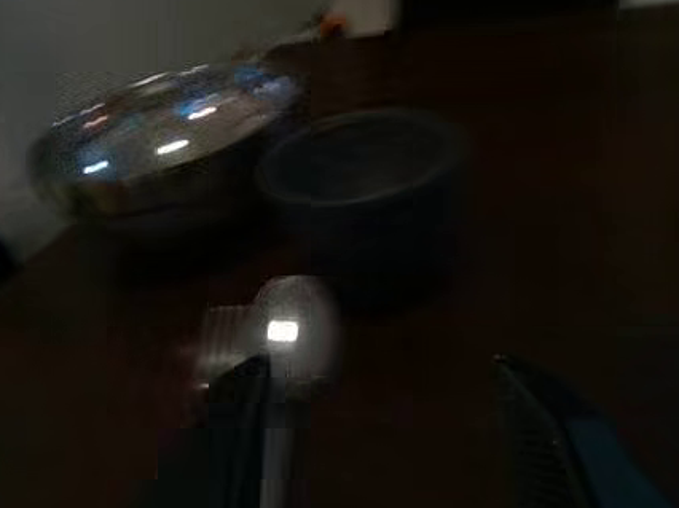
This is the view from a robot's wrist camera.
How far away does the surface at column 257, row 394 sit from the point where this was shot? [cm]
9.5 cm
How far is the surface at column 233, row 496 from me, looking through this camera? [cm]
7.3 cm
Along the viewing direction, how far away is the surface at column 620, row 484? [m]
0.075 m
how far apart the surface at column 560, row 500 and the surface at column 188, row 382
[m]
0.210 m
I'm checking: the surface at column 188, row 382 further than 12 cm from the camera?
yep
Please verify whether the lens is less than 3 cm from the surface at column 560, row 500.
nope
